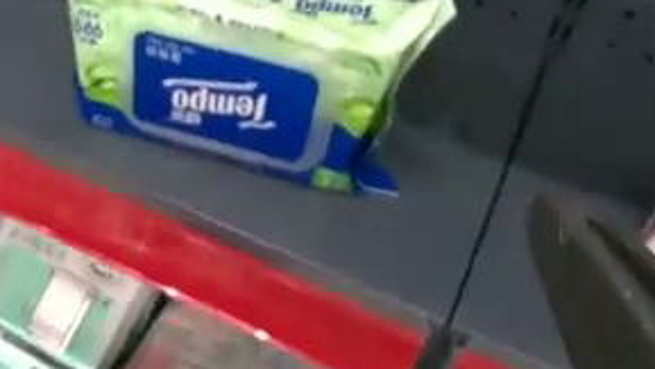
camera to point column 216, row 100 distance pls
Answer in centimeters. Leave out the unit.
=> 38
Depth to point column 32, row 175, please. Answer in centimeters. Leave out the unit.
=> 39
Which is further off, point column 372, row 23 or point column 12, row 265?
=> point column 12, row 265
